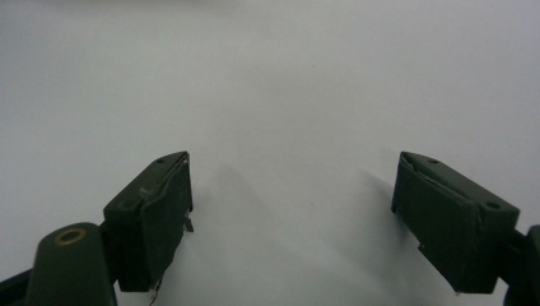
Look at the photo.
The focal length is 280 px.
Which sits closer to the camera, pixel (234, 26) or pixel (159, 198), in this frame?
The nearer one is pixel (159, 198).

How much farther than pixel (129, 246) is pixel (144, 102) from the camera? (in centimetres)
Roughly 6.9 cm farther from the camera.

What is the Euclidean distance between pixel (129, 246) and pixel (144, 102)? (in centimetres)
Estimated: 8.6 cm.

